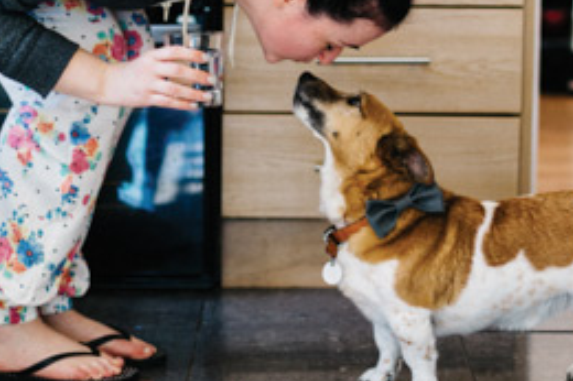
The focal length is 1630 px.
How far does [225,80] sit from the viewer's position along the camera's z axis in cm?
289

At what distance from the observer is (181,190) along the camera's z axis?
2.94m

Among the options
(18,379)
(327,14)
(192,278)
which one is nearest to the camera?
(327,14)

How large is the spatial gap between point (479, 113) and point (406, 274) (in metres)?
0.72

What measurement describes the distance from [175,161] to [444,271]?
31.6 inches

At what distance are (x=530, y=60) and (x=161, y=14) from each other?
2.18 feet

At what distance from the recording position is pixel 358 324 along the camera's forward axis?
274 cm

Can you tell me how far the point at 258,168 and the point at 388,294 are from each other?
28.6 inches

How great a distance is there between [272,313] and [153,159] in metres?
0.35

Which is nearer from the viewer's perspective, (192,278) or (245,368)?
(245,368)

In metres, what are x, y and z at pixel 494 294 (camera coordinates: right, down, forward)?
(0.29, 0.14, 2.28)

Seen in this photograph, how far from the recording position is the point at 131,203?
293 cm

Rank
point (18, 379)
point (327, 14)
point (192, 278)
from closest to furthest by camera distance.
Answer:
point (327, 14)
point (18, 379)
point (192, 278)

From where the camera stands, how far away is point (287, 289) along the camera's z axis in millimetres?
3002

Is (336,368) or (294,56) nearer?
(294,56)

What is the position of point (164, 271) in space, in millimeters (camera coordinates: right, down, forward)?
(-221, 147, 2966)

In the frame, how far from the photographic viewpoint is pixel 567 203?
2298mm

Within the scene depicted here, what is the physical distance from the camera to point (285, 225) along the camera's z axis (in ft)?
9.77

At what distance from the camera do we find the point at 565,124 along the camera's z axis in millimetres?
4717

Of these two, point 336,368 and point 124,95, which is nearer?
point 124,95

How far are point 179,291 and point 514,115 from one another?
68cm

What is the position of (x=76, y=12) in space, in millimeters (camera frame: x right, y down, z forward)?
(-290, -246, 2244)

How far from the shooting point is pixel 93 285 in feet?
9.77
